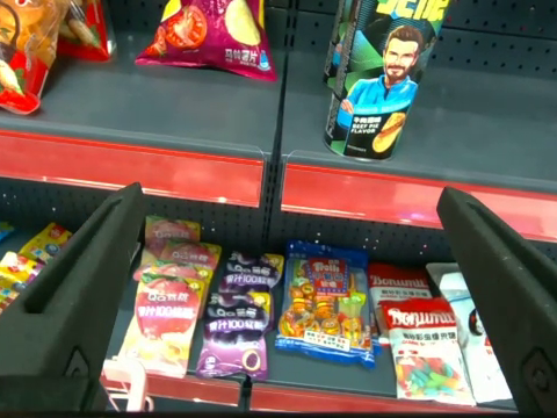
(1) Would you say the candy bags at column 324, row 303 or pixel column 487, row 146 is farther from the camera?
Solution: the candy bags at column 324, row 303
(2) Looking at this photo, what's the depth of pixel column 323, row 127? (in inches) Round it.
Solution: 14 in
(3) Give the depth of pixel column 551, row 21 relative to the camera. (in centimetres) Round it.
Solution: 52 cm
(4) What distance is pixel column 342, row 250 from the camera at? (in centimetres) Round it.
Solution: 75 cm
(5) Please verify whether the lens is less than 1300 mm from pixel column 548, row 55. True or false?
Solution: true
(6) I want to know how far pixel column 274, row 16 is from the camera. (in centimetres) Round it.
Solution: 52 cm
